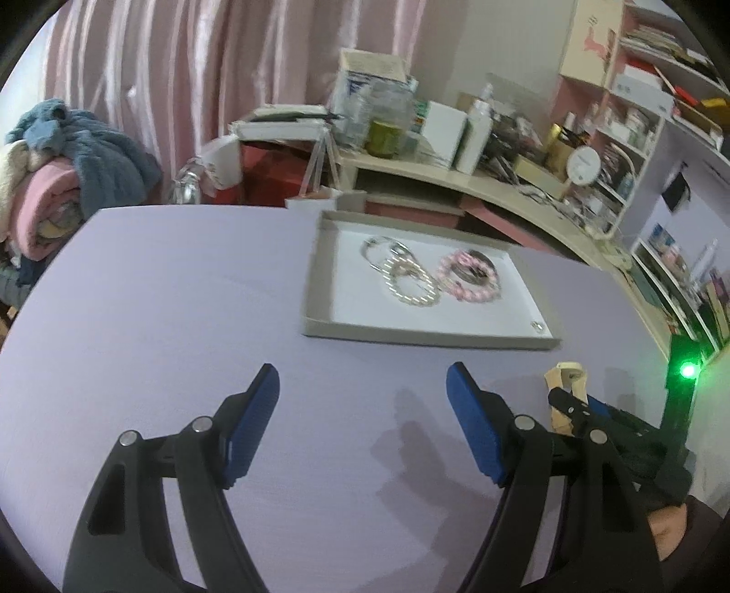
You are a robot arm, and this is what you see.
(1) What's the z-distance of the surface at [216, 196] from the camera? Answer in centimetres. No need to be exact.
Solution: about 62 centimetres
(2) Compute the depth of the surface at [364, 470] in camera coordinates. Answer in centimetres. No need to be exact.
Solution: about 18 centimetres
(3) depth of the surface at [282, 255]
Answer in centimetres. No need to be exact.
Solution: about 32 centimetres
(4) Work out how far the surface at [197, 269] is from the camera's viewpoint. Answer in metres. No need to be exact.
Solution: about 0.28 metres
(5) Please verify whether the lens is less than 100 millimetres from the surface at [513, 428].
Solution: yep
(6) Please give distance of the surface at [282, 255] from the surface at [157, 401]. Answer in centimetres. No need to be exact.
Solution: about 22 centimetres
